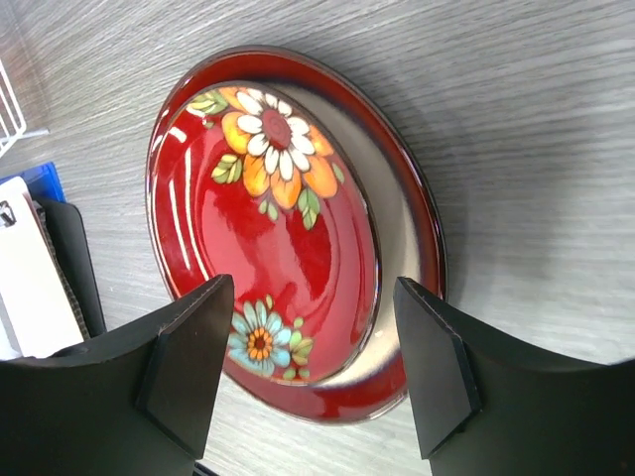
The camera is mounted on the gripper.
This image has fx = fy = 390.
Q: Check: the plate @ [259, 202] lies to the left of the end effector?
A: Yep.
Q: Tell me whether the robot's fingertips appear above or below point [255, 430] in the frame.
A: The robot's fingertips appear above point [255, 430] in the frame.
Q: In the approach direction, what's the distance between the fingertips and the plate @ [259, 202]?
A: The plate @ [259, 202] is 6.0 cm ahead.
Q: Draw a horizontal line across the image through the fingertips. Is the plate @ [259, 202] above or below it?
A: The plate @ [259, 202] appears above the fingertips in the image.
